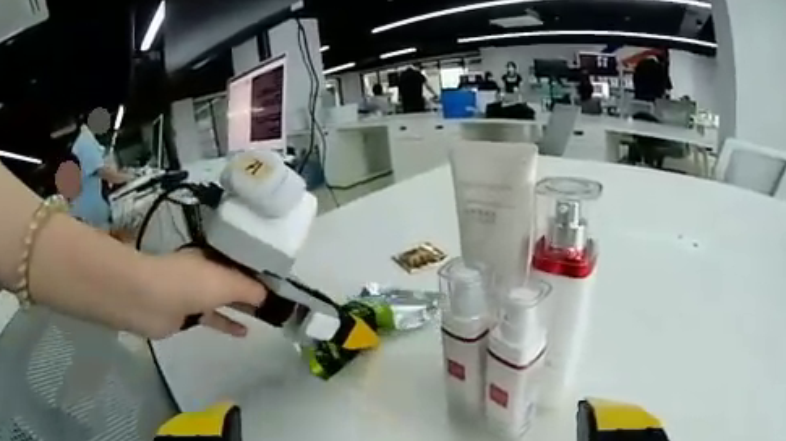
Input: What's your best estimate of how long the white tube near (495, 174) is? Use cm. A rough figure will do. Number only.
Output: 9
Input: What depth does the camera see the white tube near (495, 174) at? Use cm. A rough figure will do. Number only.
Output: 20
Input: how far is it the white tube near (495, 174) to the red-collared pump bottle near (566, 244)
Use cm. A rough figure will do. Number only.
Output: 6
